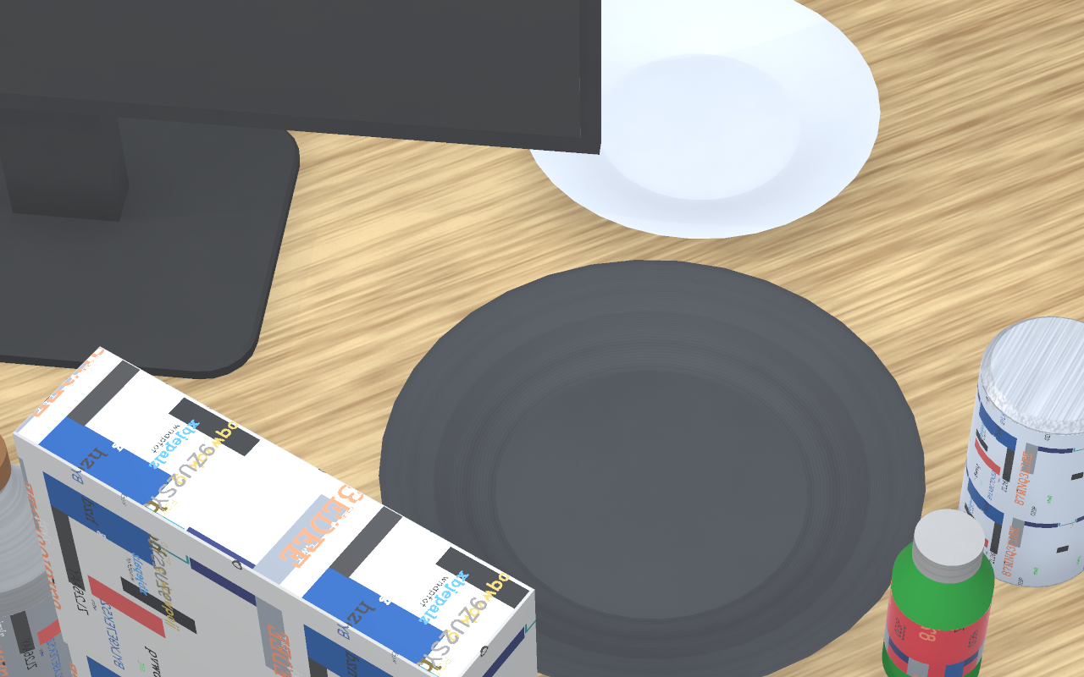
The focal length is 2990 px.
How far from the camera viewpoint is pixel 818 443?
4.643 feet

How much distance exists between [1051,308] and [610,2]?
11.63 inches

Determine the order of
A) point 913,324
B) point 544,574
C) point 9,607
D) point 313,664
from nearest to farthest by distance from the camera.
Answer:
point 313,664 → point 9,607 → point 544,574 → point 913,324

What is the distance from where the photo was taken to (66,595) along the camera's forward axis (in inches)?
45.17

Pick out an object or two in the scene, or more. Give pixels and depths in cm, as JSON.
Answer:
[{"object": "plate", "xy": [721, 118], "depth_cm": 155.8}, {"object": "can", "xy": [1030, 452], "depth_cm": 129.1}]

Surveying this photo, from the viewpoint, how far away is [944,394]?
1.443m

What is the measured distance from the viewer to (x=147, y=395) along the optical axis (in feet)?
3.565

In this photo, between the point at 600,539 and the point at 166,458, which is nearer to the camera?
the point at 166,458

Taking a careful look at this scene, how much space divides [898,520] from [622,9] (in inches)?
14.29

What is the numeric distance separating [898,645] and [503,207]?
0.342m

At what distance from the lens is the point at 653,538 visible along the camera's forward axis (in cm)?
138.5

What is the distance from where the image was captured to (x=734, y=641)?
52.64 inches

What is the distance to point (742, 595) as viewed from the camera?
1364 millimetres

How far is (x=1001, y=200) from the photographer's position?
4.997 ft

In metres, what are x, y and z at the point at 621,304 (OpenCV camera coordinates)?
(0.039, -0.017, 1.461)

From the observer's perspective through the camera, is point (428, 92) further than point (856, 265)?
No

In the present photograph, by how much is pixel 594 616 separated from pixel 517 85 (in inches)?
9.77

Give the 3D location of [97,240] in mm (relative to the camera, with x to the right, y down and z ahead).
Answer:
(-223, -49, 1502)
